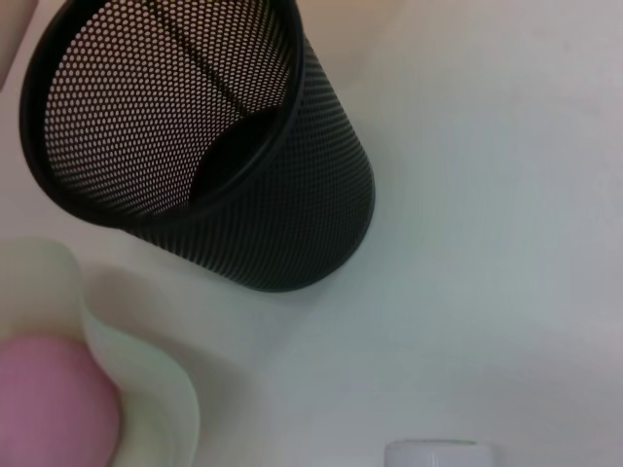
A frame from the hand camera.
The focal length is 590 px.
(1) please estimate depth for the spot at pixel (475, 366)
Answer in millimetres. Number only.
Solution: 211
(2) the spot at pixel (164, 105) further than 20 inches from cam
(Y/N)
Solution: N
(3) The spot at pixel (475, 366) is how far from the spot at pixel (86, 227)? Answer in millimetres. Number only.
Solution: 184
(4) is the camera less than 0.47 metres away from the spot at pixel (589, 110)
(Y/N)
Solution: Y
